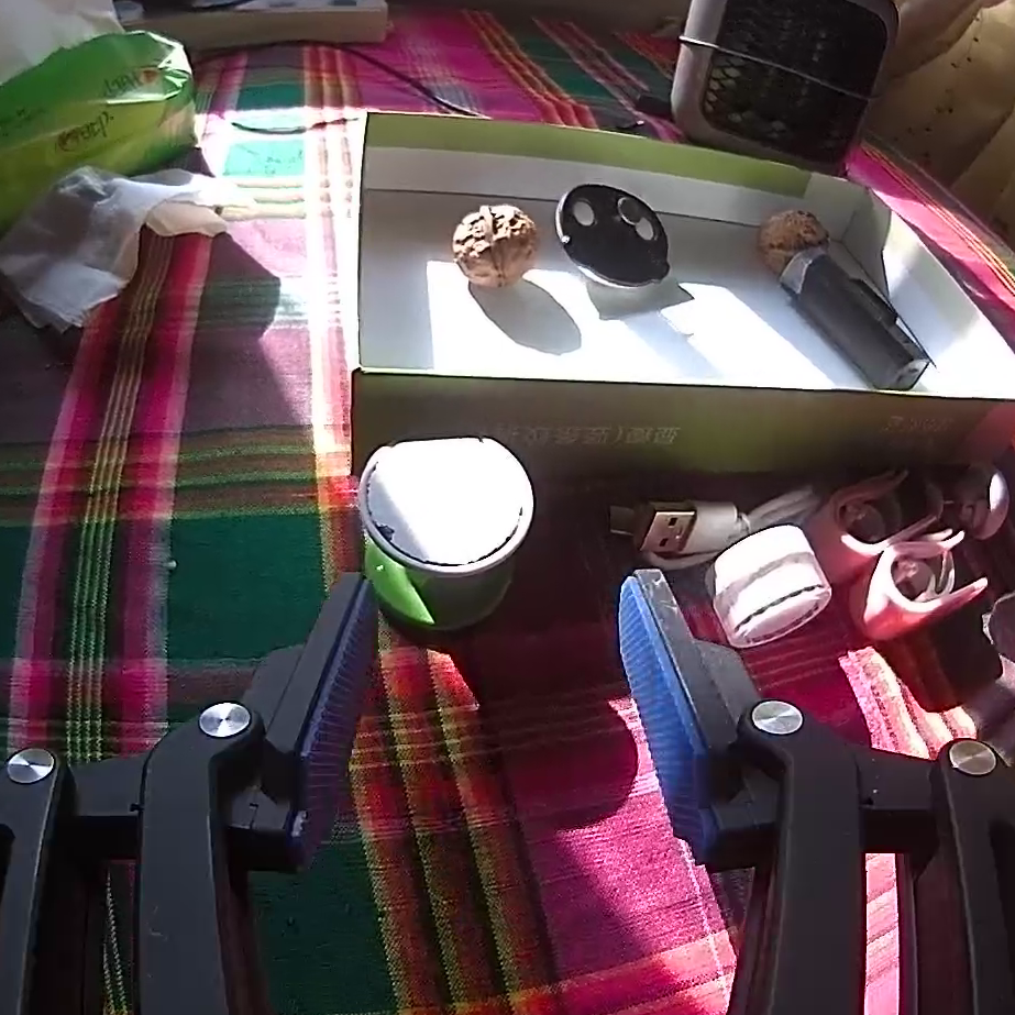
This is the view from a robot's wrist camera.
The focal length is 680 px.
Question: If a banner gradually covered the image from the bottom up, which of the white lid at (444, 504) or the power strip would be hidden first?
Answer: the white lid

Question: If a portrait-mode effect kept the foreground crisp and blurred the background, which of the power strip or the white lid would end up blurrier?
Answer: the power strip

Question: If an object sitting exactly at the photo's centre swapped places with the power strip, which way would that object move, left or right?
Answer: left

